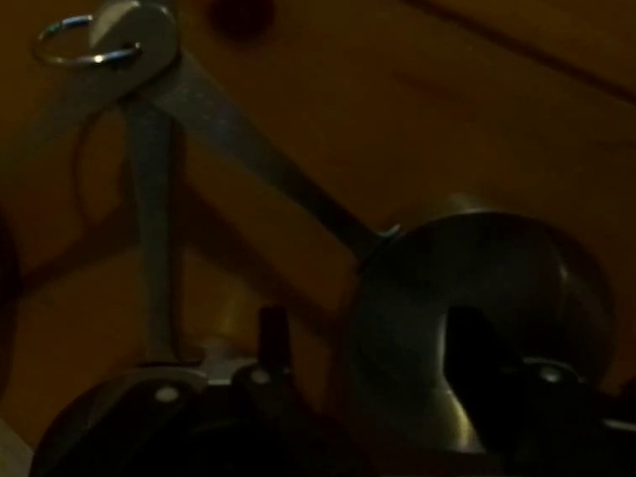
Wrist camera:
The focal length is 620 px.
### Let me know the depth of the spot at pixel (254, 310).
about 8.0 inches

### nearer the camera? the spot at pixel (375, 439) or the spot at pixel (188, 396)
the spot at pixel (188, 396)

### Checking: how far is the spot at pixel (436, 273) from my camera right now?
about 6.9 inches

### What's the distance to the spot at pixel (51, 66) from the camera position?
about 7.2 inches

### Depth reading at the spot at pixel (117, 281)?
about 7.9 inches

### Tell me the distance between the camera and the spot at pixel (484, 70).
about 7.3 inches

